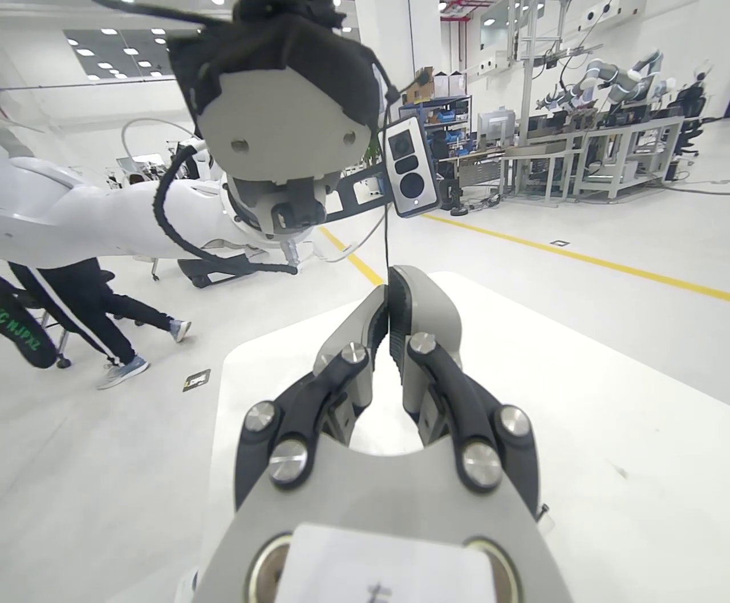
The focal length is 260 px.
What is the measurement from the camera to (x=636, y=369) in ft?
1.24

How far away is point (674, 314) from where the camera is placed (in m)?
1.36

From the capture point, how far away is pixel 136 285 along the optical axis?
3018mm

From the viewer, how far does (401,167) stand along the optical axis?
188 millimetres

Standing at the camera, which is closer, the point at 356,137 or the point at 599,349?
the point at 356,137

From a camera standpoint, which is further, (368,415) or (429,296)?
(368,415)

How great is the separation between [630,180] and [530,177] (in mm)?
1123

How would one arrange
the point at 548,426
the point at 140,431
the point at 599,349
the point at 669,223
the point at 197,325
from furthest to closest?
the point at 669,223
the point at 197,325
the point at 140,431
the point at 599,349
the point at 548,426

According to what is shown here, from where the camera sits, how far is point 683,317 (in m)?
1.34

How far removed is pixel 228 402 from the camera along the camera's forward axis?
0.41 metres

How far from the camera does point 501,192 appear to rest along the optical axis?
372.3cm

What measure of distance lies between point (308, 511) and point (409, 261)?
2.44 meters

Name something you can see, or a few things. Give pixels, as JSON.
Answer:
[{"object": "zip tie", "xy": [386, 229]}]

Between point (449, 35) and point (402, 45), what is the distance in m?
2.65

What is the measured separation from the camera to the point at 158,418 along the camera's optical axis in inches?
53.88

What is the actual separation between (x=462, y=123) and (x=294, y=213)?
510.6 cm

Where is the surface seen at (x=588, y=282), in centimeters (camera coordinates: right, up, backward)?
(137.2, -0.5, -172.6)

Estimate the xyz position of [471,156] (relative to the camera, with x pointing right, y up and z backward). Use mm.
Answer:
(1214, 1804, -3647)
